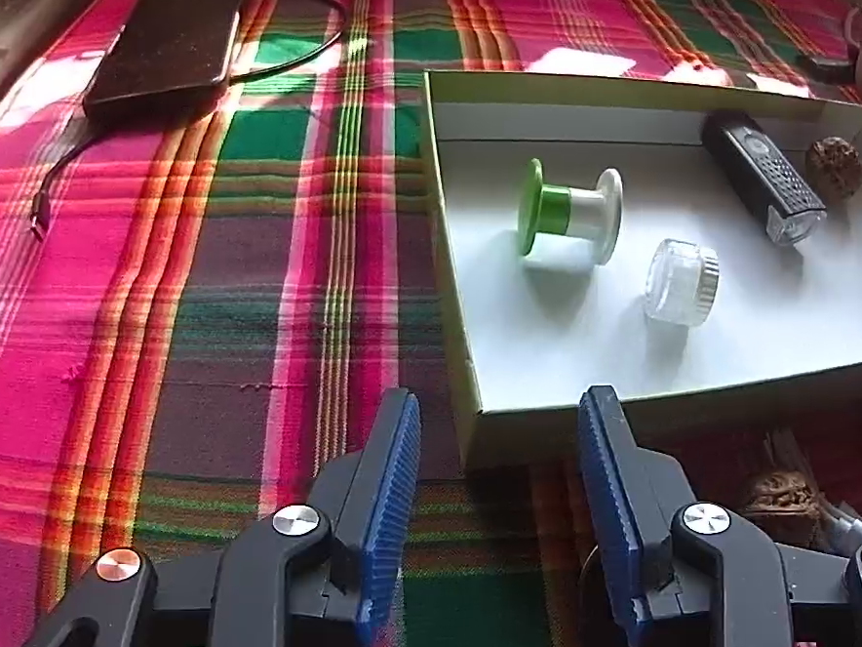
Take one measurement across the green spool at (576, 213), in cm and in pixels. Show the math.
Actual size ≈ 3.4 cm
Edges: (520, 207), (620, 219)
Size in pixels = √((620 − 520)² + (219 − 207)²) = 101 px
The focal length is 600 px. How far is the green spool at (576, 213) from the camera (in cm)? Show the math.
Distance from the camera = focal length × actual size / size in pixels = 600 × 3.4 / 101 = 20.2 cm
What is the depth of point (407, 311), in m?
0.19
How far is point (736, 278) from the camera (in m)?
0.22
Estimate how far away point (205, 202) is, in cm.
21.5
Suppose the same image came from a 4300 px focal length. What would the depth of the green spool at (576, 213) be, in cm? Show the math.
Distance from the camera = focal length × actual size / size in pixels = 4300 × 3.4 / 101 = 144.8 cm
